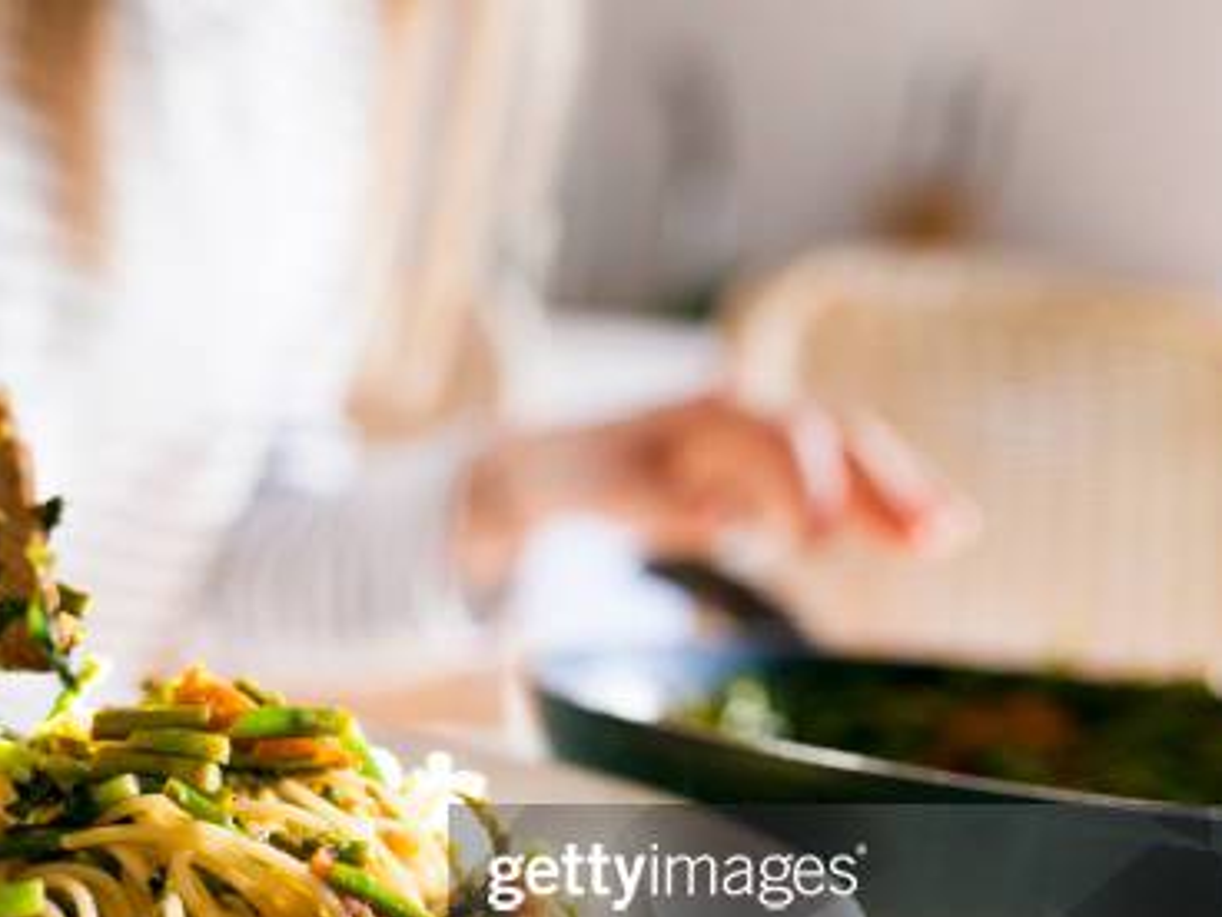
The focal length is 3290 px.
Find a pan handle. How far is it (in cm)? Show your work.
Location: (735, 603)
Endpoints: (652, 563), (811, 646)
Span in the image = √((811 − 652)² + (646 − 563)²) = 179 px
Real span ≈ 5.5 cm
Distance = focal length × real span ÷ span in the image = 3290 × 5.5 ÷ 179 = 101.1 cm
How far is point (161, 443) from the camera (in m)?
1.36
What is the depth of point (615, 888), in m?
0.70
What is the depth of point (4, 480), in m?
0.60
